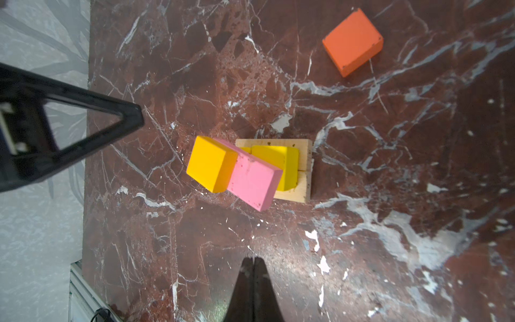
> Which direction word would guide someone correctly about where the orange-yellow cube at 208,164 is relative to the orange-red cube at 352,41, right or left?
left
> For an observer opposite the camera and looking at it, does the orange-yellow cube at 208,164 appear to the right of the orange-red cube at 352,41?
yes
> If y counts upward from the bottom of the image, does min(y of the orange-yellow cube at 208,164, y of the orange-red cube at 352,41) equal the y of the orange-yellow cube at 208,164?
yes
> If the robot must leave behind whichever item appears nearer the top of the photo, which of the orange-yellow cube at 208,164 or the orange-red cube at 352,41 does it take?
the orange-yellow cube
